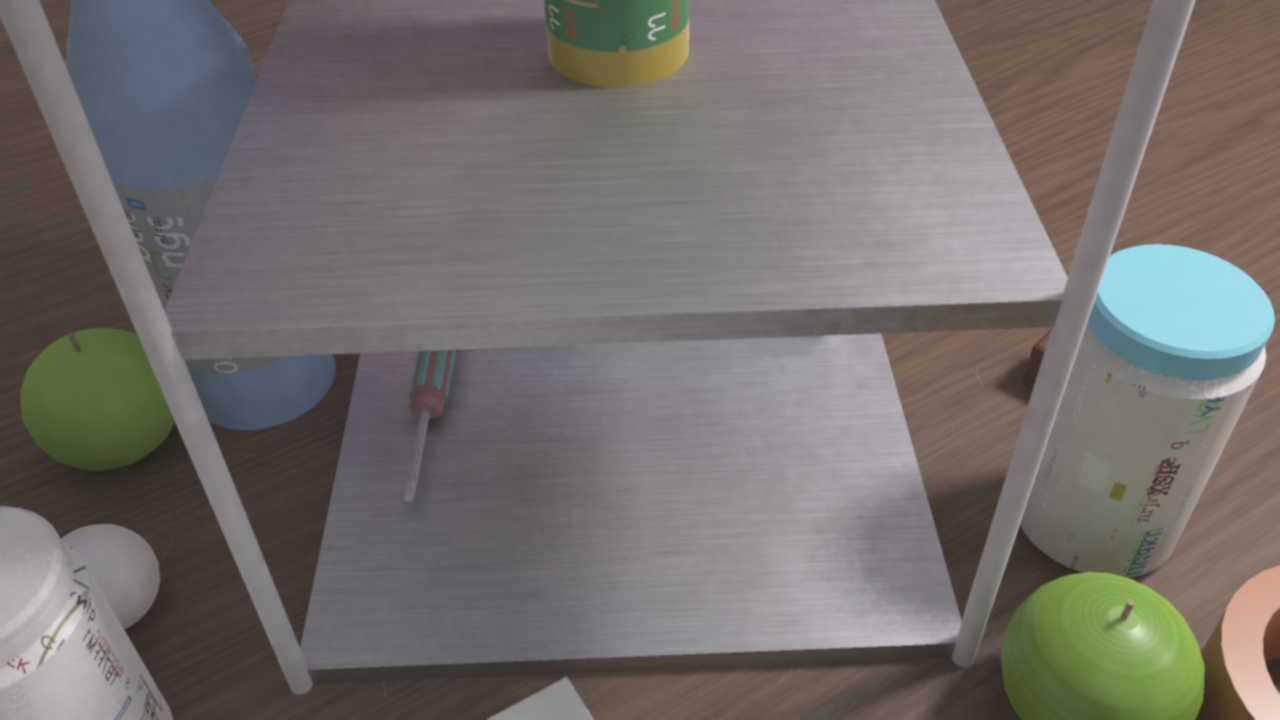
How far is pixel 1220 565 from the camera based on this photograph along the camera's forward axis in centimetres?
51.9

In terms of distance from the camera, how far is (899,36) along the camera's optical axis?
470 mm

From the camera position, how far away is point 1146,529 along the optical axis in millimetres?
484

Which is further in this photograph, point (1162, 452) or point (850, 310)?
point (1162, 452)

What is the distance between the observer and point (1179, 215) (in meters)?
0.708

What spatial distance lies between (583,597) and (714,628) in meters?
0.058

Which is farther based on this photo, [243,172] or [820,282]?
[243,172]

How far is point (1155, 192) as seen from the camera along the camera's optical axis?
0.726 meters

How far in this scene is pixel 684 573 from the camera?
0.507m

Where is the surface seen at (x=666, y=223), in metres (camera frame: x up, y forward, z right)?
(0.045, 0.381, 0.009)

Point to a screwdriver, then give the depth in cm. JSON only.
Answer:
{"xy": [427, 402], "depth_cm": 56.6}

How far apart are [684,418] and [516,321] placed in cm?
23.9

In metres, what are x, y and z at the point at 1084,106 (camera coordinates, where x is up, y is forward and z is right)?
(0.176, 0.800, 0.309)

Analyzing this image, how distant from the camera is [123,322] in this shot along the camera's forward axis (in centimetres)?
65.3

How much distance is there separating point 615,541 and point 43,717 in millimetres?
235

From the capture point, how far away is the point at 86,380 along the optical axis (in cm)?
53.1

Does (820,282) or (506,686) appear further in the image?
(506,686)

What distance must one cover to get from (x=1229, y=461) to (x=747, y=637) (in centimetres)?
26.5
